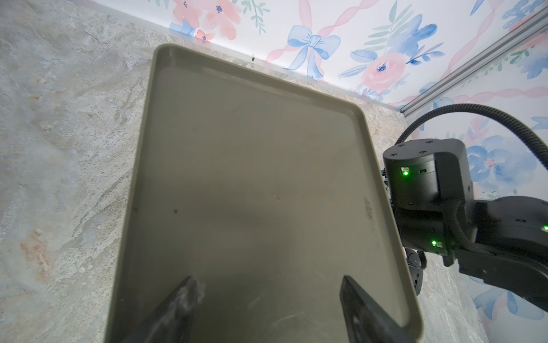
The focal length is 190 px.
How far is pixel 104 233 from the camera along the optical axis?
0.808 ft

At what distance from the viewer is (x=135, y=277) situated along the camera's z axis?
0.09 m

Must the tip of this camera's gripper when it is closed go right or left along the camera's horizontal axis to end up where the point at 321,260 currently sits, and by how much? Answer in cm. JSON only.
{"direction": "right", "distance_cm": 3.6}

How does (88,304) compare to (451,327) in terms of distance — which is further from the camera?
(451,327)

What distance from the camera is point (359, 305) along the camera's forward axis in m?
0.07

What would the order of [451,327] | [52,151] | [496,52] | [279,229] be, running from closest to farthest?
[279,229] → [52,151] → [451,327] → [496,52]

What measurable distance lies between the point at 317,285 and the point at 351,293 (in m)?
0.05

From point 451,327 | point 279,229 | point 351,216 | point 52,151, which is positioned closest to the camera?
point 279,229

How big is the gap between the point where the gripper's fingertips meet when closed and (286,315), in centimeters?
3.5

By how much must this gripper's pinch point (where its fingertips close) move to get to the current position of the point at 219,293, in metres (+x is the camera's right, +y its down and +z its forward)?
(-0.027, 0.009, 0.008)

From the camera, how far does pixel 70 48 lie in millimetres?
305

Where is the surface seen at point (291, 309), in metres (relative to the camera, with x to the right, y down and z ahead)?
(0.013, 0.076, 0.115)

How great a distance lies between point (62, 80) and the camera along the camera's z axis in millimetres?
285

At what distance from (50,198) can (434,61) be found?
0.91 meters

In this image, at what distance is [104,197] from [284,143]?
0.861 ft

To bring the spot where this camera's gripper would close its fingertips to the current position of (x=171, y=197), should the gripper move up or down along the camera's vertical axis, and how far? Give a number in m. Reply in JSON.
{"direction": "up", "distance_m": 0.038}

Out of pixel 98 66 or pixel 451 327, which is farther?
pixel 451 327

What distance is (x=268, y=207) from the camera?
0.431 feet

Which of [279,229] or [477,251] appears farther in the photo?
[477,251]

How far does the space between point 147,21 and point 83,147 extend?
280 mm

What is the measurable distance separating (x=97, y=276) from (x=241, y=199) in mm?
238

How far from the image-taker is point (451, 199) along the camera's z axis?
187 mm

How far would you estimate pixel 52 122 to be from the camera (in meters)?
0.26

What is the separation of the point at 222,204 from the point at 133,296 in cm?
5.8

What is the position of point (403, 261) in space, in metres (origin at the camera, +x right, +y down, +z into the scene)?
(0.111, 0.068, 0.159)

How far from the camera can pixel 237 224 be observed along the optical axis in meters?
0.12

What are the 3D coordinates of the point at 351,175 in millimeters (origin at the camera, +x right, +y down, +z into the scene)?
(74, 1, 175)
